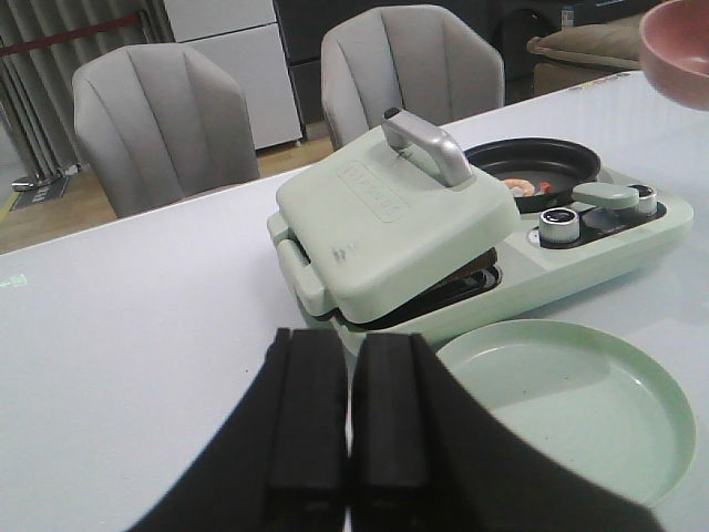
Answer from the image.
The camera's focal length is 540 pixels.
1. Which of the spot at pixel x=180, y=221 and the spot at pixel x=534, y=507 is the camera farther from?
The spot at pixel x=180, y=221 is further away.
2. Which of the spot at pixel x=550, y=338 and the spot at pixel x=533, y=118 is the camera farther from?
The spot at pixel x=533, y=118 is further away.
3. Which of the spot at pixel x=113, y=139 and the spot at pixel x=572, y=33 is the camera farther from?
The spot at pixel x=572, y=33 is further away.
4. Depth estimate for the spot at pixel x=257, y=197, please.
The camera is 0.853 metres from the spot at pixel x=257, y=197.
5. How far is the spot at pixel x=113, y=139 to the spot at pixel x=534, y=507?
Around 1.654 metres, point to point.
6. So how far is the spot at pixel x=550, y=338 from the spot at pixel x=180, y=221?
About 0.580 metres.
